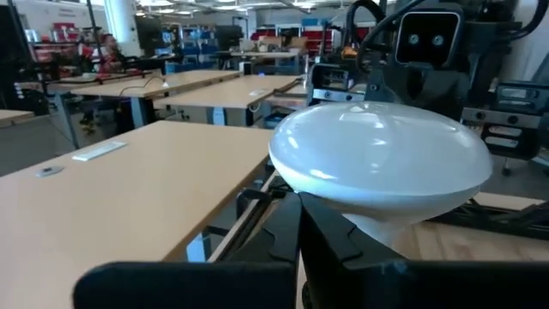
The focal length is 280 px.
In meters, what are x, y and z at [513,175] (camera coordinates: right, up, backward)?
(2.095, -0.167, -2.426)

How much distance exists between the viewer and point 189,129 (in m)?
1.324

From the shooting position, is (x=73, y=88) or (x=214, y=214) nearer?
(x=214, y=214)

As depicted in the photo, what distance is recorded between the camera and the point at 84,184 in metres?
0.800

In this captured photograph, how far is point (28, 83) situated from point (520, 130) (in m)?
3.627

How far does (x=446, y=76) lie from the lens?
21.3cm

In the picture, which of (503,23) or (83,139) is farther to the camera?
(83,139)

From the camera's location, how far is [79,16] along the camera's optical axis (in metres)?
3.995

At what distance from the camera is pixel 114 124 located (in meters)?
3.066

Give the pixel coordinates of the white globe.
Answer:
(382, 159)

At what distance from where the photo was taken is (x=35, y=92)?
2.705 m

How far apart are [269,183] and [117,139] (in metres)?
0.845

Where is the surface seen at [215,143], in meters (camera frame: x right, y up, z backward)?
(-0.243, 0.052, -1.119)

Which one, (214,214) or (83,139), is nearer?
(214,214)

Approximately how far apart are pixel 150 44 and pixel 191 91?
6.604ft

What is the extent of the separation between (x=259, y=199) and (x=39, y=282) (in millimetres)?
417

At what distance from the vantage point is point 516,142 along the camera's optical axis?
0.674 feet

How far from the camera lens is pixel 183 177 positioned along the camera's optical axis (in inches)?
33.15
